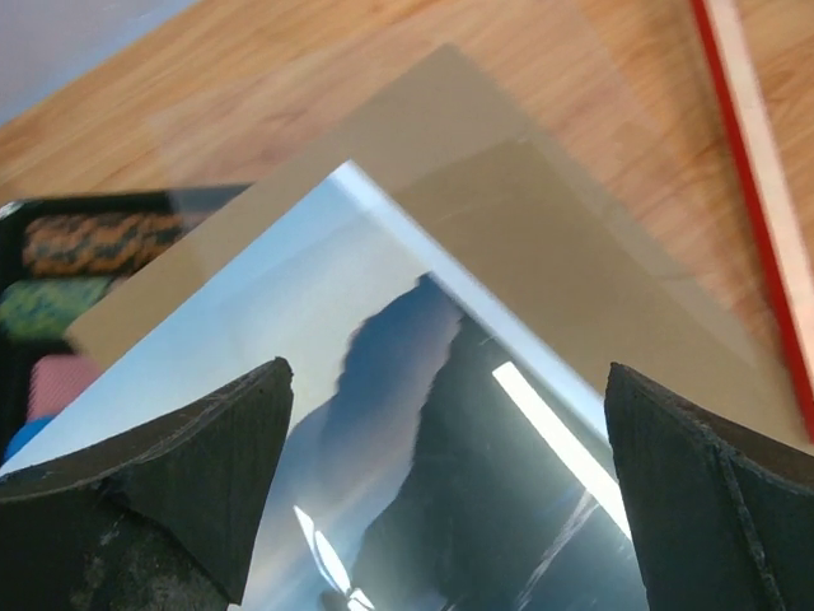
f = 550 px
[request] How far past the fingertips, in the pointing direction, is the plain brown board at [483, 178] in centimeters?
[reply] 20.8
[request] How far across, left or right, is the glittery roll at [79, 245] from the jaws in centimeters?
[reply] left: 23.8
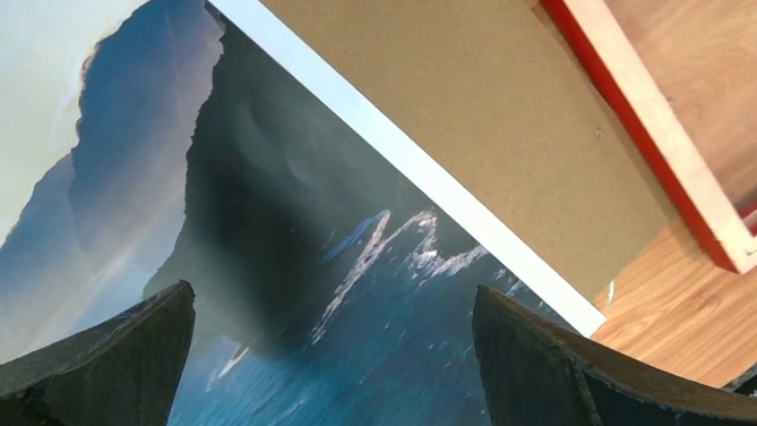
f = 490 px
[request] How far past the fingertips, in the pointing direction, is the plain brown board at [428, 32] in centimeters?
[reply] 16.0
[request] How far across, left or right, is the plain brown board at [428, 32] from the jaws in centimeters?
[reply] right: 4.8
